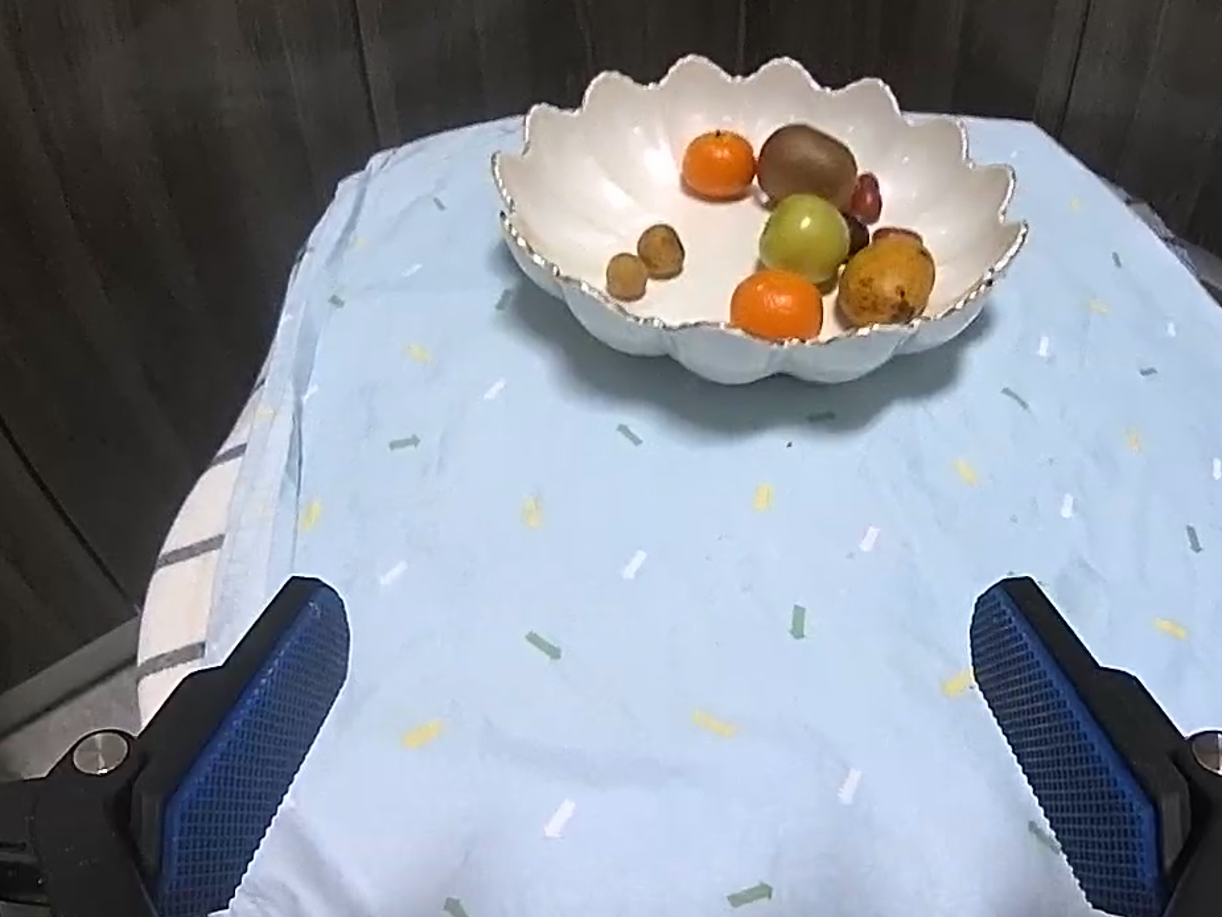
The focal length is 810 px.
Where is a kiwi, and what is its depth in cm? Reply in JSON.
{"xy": [803, 161], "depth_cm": 46.1}
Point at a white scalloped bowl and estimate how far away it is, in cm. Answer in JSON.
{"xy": [599, 173], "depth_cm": 48.5}
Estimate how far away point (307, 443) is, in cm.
35.1
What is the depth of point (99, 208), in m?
0.49
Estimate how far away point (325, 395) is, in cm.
37.5
